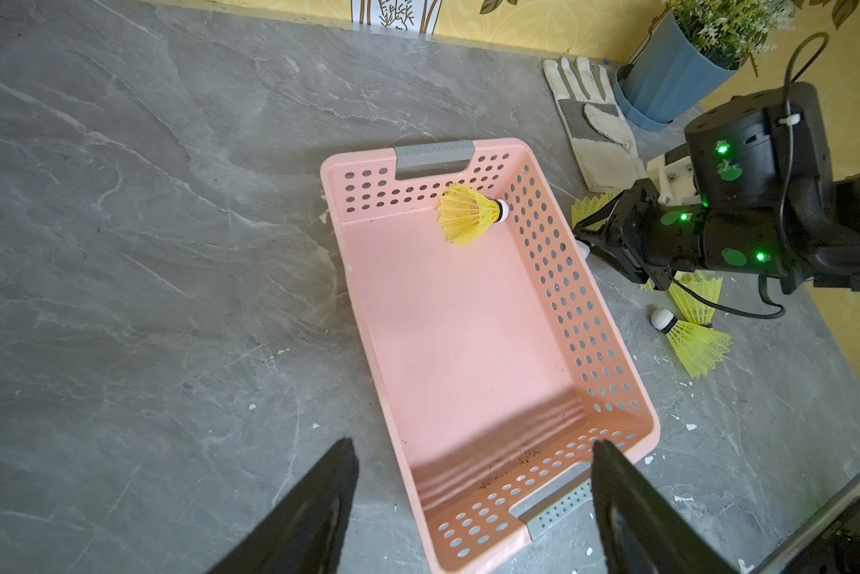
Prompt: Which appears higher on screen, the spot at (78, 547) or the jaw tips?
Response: The jaw tips are higher in the picture.

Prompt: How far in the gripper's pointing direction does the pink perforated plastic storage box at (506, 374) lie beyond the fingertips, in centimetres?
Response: That'd be 19.1 centimetres.

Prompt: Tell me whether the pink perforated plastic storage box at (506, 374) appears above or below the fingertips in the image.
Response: The pink perforated plastic storage box at (506, 374) appears above the fingertips in the image.

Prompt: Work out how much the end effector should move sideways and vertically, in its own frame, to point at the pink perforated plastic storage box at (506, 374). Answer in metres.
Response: The gripper should go 0.039 metres to the right and 0.149 metres down.

